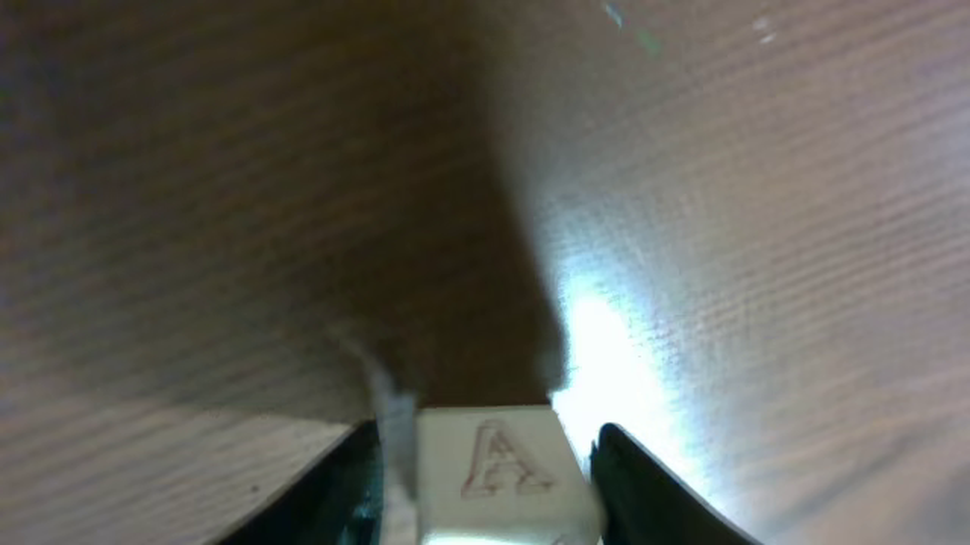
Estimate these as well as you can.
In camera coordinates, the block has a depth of 8.1 centimeters.
